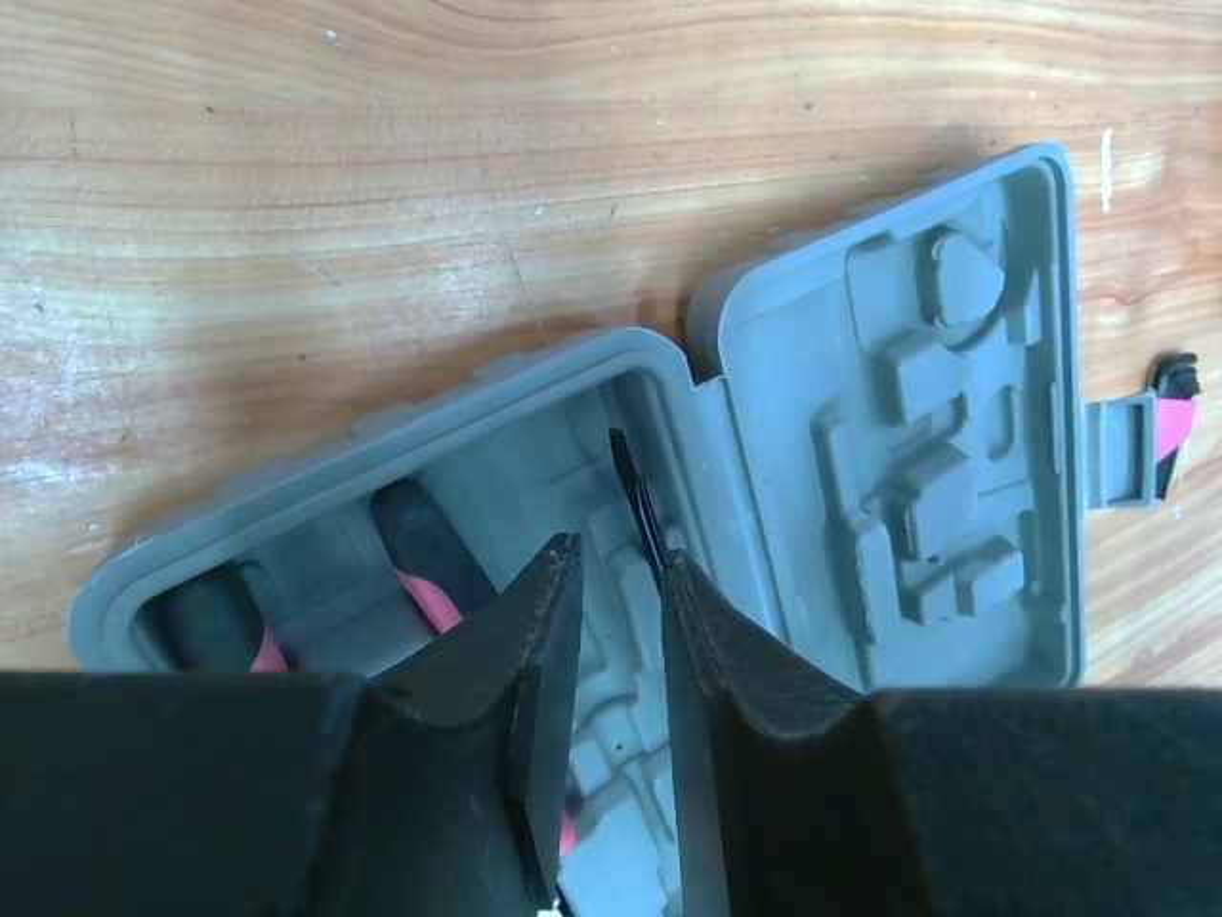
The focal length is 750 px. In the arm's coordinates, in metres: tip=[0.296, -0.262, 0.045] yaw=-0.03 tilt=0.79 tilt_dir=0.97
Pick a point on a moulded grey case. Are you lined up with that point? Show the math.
Moulded grey case: pixel (875, 453)
Where the gripper would land, going straight down: (570, 524)
Offset right in the picture ≈ 0.097 m
Offset up in the picture ≈ 0.007 m
Picture right, in the arm's axes = (cos(yaw), sin(yaw)) = (cos(-0.03), sin(-0.03)) = (1.000, -0.030)
Picture up, in the arm's axes = (-sin(yaw), cos(yaw)) = (0.030, 1.000)
Move = offset right * picture right + offset up * picture up = 0.097 * (1.000, -0.030) + 0.007 * (0.030, 1.000) = (0.097, 0.004) m
New position = tip + move = (0.296, -0.262) + (0.097, 0.004) = (0.393, -0.258) m
Distance to move = sqrt(0.097^2 + 0.004^2) = 0.097 m
Lined up (within 0.02 m)? 0.097 >= 0.02, so no
